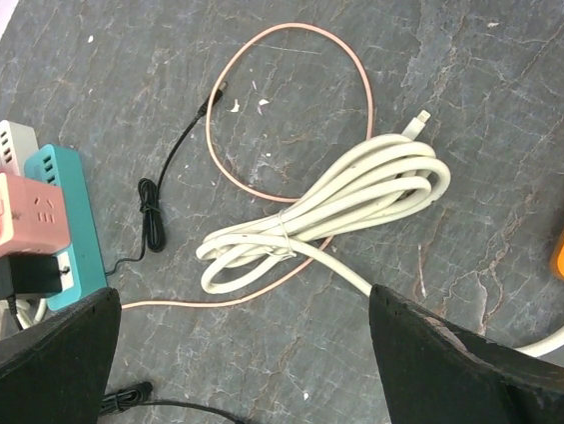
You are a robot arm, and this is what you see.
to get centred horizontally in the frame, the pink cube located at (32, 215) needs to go right.
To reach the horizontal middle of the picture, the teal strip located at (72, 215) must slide right.
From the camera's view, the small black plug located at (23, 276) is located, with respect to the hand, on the left.
